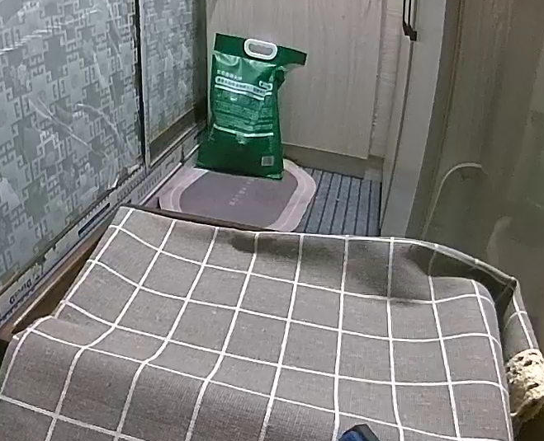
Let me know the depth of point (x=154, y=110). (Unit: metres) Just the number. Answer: 1.4
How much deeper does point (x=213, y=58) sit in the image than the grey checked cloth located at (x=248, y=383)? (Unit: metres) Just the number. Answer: 1.2
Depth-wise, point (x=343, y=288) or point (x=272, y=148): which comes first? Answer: point (x=343, y=288)
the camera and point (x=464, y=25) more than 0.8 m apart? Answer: no
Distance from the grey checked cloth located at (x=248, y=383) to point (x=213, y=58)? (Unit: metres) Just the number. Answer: 1.4
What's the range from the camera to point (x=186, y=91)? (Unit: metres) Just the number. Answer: 1.6
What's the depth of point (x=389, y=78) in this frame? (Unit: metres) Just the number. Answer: 1.5
